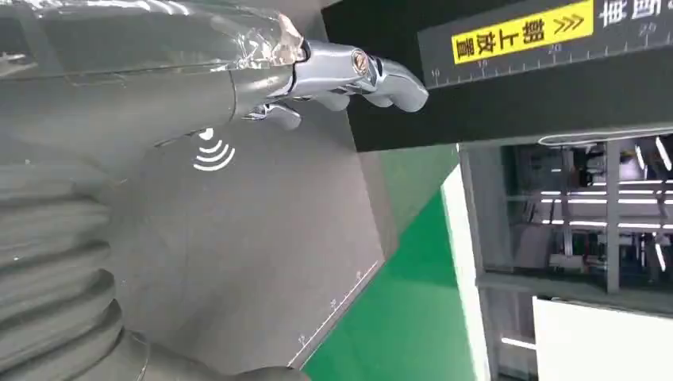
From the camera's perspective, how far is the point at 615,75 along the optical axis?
223 millimetres

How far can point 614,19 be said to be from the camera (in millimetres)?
213

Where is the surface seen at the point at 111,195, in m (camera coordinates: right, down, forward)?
(-0.121, 0.002, 0.176)

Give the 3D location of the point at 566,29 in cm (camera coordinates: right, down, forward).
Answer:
(15.2, -11.1, 22.8)

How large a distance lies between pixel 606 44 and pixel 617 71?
0.063 feet

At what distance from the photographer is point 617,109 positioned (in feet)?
0.752

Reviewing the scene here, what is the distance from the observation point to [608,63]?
222mm

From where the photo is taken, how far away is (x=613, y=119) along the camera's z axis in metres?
0.233

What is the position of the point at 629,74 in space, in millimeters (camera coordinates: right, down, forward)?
(187, -77, 219)

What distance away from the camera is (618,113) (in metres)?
0.230

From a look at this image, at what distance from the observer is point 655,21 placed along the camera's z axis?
0.203m

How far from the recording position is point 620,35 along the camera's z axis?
0.214 m

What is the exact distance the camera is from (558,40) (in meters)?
0.233
